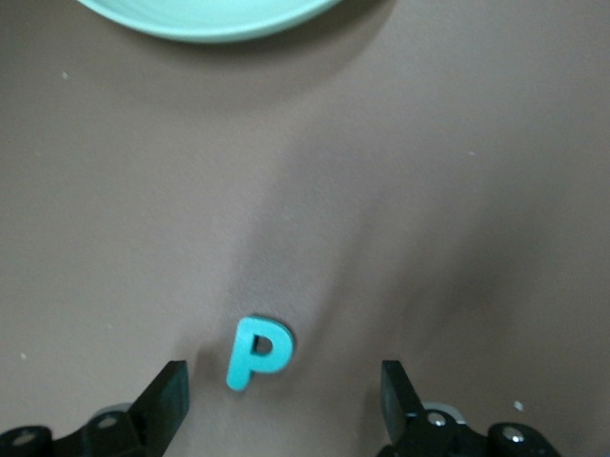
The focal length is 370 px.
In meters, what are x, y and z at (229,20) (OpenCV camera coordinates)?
(-0.038, -0.101, 0.175)

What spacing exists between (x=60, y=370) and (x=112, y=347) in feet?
0.09

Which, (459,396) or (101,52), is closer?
(459,396)

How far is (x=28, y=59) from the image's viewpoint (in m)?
0.19

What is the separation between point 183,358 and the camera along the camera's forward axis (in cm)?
16.8

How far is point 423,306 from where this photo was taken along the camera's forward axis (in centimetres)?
16.5

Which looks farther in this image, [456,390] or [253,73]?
[253,73]

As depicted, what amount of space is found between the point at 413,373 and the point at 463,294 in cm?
4.2

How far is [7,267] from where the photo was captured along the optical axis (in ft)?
0.58

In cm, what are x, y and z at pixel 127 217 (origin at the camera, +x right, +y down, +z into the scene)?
(-8.7, -0.7, 17.6)

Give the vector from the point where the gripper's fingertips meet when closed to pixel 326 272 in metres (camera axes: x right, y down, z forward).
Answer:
(0.019, -0.044, 0.004)

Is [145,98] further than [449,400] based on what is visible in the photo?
Yes

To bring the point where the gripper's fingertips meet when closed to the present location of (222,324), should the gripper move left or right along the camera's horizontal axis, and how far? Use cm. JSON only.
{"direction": "left", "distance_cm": 2.9}

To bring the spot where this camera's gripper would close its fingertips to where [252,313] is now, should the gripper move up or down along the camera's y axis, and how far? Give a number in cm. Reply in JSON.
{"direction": "up", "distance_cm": 2.5}

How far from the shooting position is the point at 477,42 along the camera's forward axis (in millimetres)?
176

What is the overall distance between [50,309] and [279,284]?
0.11 meters

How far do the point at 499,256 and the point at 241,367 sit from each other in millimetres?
125

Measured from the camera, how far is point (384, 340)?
164 mm

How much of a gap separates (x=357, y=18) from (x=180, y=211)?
0.13 m

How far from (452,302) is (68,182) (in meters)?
0.19

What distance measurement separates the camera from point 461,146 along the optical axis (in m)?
0.17

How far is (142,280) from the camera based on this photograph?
0.17m

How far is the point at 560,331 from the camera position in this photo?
160mm

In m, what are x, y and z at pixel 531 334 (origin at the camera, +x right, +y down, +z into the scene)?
(0.098, 0.045, 0.161)

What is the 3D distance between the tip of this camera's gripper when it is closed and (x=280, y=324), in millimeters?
21
